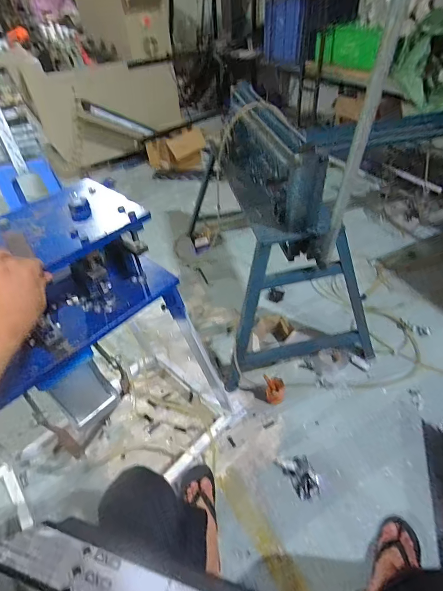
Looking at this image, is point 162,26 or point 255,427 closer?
point 255,427

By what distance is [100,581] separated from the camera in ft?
1.370

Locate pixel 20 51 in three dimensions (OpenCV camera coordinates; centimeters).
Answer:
(-132.1, -160.0, 214.7)

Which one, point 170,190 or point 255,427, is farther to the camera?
point 170,190

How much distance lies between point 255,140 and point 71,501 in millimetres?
1376

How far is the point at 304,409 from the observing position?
3.912 feet

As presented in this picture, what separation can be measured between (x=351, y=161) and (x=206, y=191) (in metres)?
1.135

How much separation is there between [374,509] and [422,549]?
0.448ft

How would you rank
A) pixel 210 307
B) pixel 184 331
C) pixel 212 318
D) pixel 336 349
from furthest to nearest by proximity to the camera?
pixel 210 307, pixel 212 318, pixel 336 349, pixel 184 331

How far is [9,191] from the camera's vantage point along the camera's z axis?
1.873 m

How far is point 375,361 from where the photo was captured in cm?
130.3

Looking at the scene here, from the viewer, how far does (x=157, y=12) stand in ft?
7.229

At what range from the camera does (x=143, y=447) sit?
1.156 metres

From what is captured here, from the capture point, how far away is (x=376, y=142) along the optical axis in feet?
7.216

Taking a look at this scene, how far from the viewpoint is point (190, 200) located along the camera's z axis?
7.401 feet

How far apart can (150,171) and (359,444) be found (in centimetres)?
239.3

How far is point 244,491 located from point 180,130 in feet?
8.381

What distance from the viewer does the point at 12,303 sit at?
0.389m

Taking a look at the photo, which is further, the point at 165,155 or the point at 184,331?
the point at 165,155

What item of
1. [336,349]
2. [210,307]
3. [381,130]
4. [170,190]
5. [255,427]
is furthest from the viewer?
[170,190]

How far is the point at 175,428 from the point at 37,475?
466mm

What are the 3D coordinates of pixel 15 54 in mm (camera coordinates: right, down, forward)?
(-1347, -1578, 2144)

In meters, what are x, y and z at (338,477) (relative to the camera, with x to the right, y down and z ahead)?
(0.367, 0.573, 1.030)
